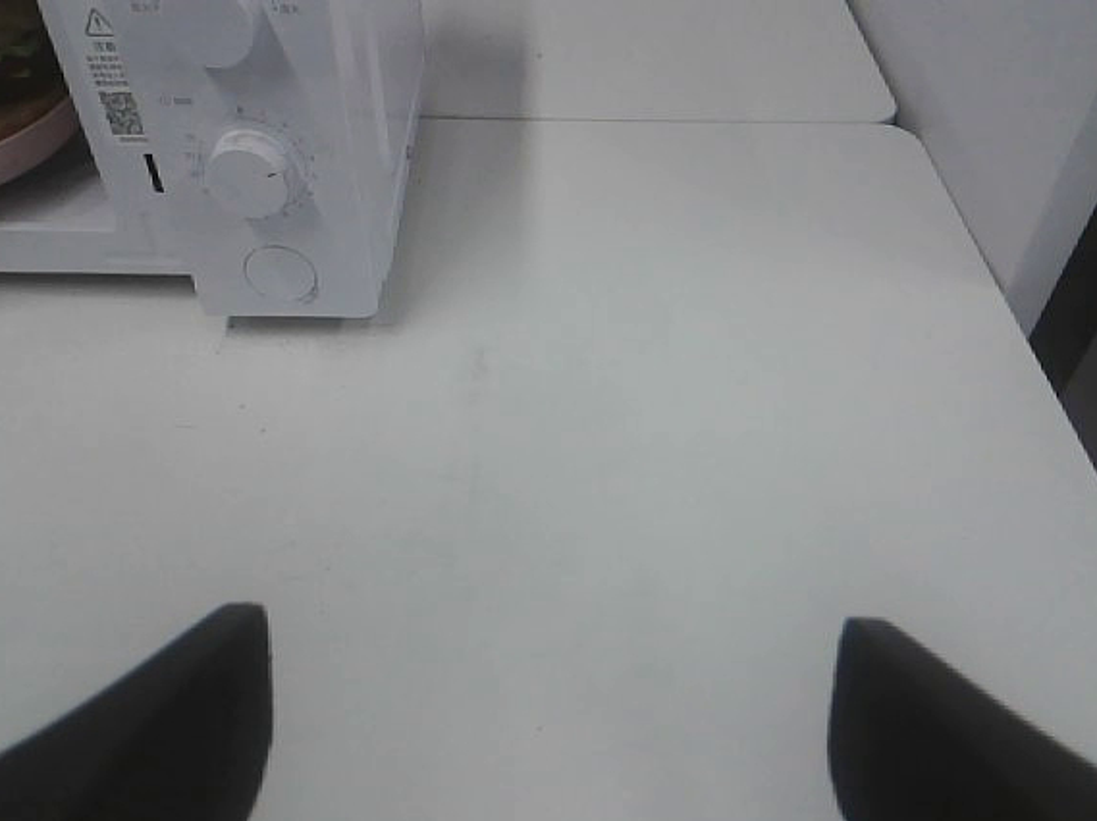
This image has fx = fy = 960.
<question>Report x, y, z in millimetres for the round white knob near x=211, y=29, relative to the camera, with axes x forward, y left, z up.</question>
<answer>384, 139, 157</answer>
<question>Suppose the camera sits at the origin with axes x forward, y left, z up. Where, in millimetres, is the burger?</question>
<answer>506, 291, 186</answer>
<question>In millimetres, what is the displacement from the camera's optical center to the round button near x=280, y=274? Use the axes x forward, y left, z up.</question>
<answer>488, 142, 77</answer>
